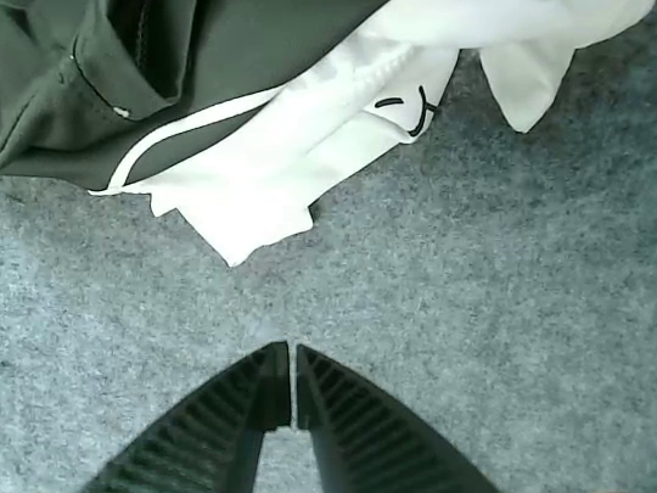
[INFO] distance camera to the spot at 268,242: 21.1 centimeters
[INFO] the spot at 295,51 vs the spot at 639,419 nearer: the spot at 295,51
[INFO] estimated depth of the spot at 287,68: 16.9 centimeters
